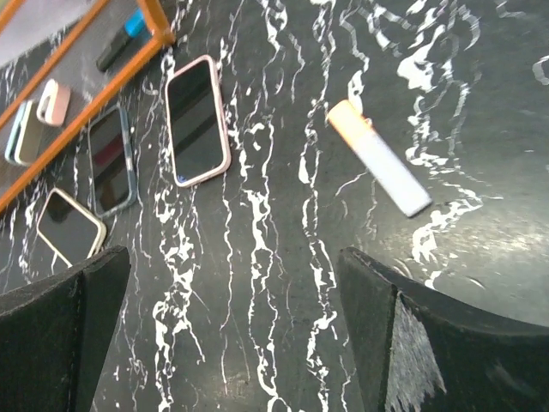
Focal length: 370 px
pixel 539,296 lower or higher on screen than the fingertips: lower
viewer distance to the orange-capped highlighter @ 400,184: 11.6 inches
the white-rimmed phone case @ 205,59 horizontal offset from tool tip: left: 1.6 inches
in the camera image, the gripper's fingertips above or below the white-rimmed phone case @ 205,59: below
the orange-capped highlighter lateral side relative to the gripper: right
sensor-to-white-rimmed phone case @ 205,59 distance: 17.3 inches
